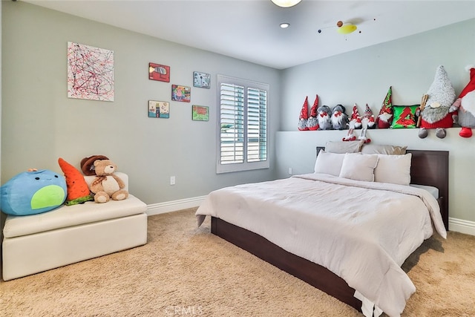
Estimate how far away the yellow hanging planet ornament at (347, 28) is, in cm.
292.6
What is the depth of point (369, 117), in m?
3.658
